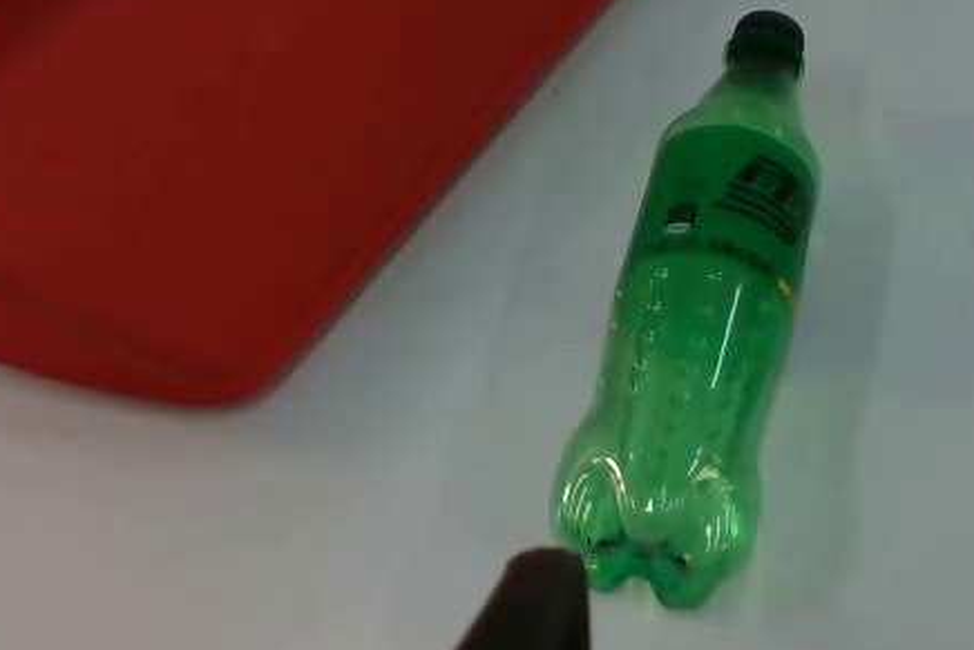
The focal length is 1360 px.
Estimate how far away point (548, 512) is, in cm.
44.6
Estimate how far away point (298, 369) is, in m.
0.489
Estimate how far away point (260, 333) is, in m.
0.494
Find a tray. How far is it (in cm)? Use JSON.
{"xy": [240, 63], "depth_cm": 59.0}
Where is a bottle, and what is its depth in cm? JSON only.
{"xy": [657, 481], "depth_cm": 40.0}
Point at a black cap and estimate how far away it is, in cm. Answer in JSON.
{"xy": [767, 34], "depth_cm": 53.0}
